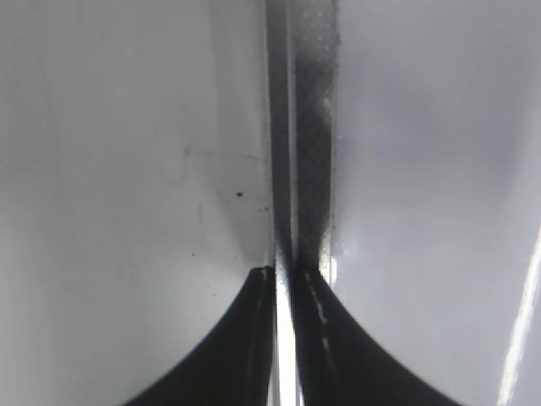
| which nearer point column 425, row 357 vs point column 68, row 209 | point column 68, row 209 |
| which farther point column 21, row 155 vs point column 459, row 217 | point column 459, row 217 |
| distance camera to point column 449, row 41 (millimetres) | 103 |
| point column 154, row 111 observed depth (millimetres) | 100 |
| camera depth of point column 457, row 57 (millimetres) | 105 |
